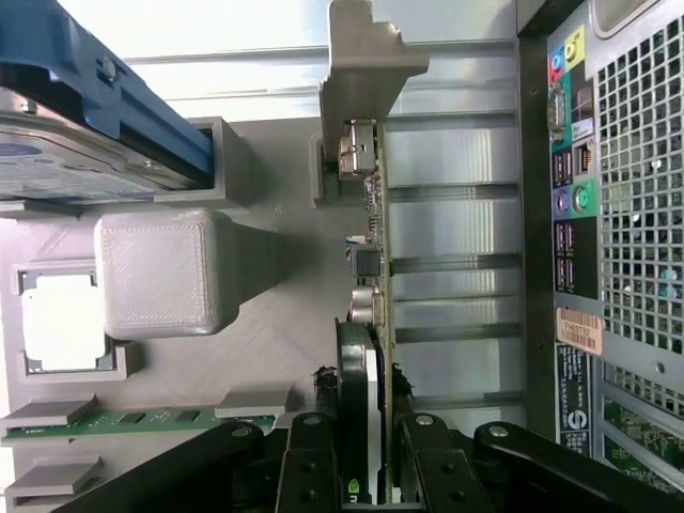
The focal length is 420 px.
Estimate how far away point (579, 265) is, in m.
0.197
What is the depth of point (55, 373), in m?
0.221
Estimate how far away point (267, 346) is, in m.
0.235
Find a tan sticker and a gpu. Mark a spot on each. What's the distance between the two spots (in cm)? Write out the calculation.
Tan sticker: at (578, 330), depth: about 19.9 cm
Gpu: at (362, 373), depth: about 12.6 cm
Gap in the image plane: about 10.7 cm
Depth gap = 19.9 - 12.6 = 7.3 cm
Distance = sqrt(gap in the image plane^2 + depth gap^2) = sqrt(10.7^2 + 7.3^2) = 13.0 cm
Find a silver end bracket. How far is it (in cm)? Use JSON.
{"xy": [358, 63], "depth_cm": 9.7}
